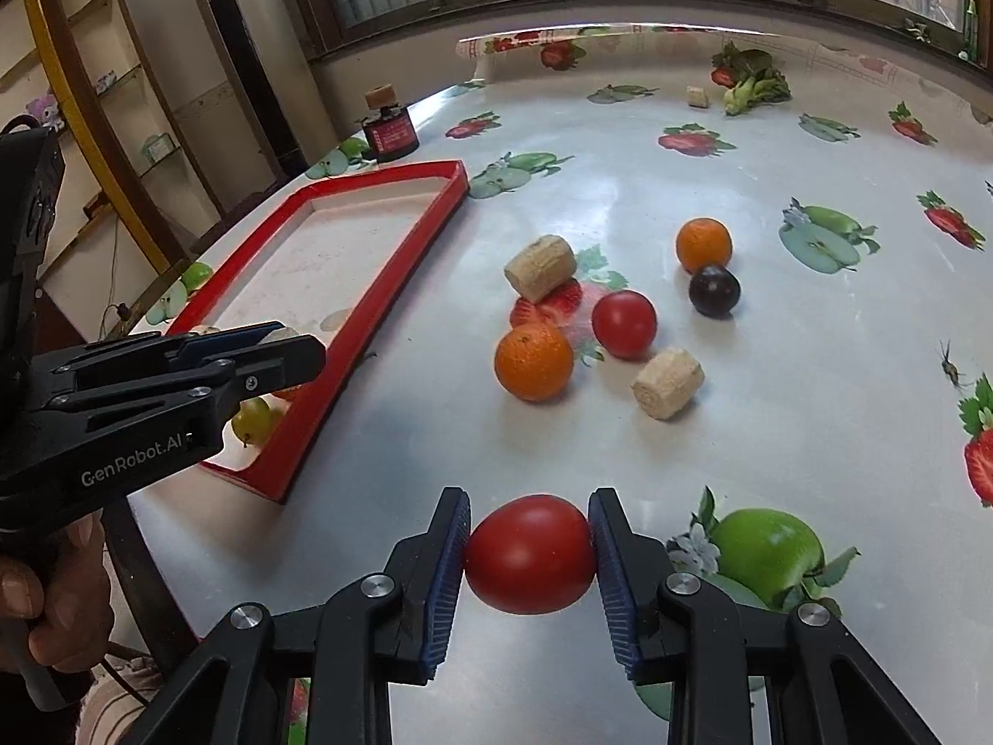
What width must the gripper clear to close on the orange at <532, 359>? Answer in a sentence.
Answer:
The estimated width of the orange at <532, 359> is 1.4 inches.
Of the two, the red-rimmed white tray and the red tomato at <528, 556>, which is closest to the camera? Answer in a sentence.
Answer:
In the depth comparison of the red-rimmed white tray and the red tomato at <528, 556>, the closer one is the red tomato.
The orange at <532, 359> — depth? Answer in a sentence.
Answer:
Along the camera's viewing axis, the orange at <532, 359> is 7.6 inches out.
